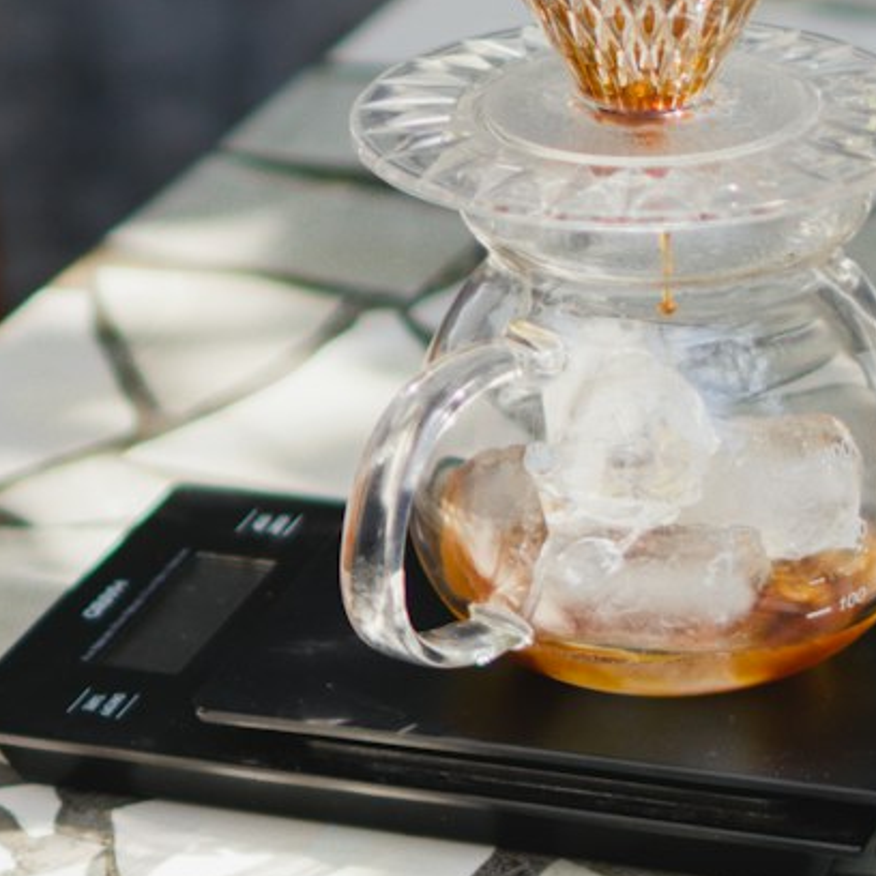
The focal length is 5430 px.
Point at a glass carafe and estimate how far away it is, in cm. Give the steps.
Position in the image: (649, 374)
Opposite edges: (602, 685), (748, 37)
Apparent size = √((748 - 602)² + (685 - 37)²) = 664 px
Actual size ≈ 12.0 cm
Depth = focal length · actual size / apparent size = 5430 · 12.0 / 664 = 98.1 cm
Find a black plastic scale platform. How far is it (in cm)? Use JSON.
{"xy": [499, 739], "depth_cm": 96.8}
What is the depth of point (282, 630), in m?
1.016
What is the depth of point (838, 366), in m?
0.990
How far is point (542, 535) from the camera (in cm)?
97.6
